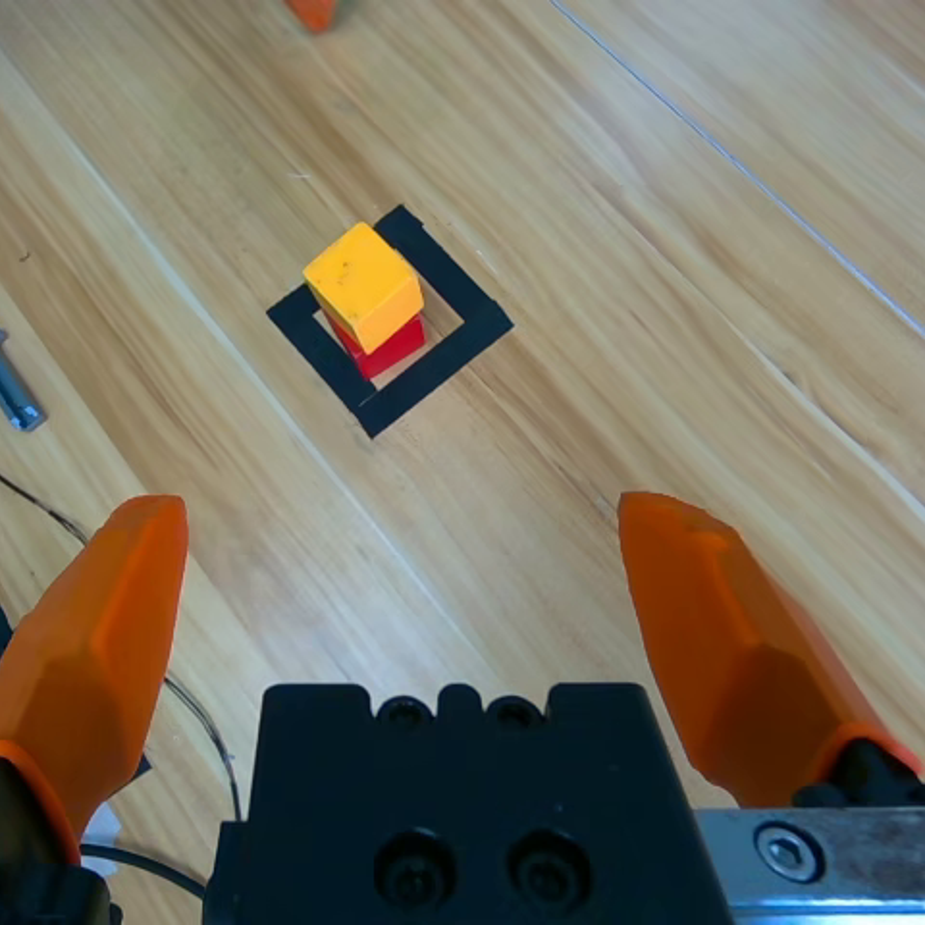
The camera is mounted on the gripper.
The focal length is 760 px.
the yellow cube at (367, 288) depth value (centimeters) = 35
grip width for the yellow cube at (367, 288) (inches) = 2
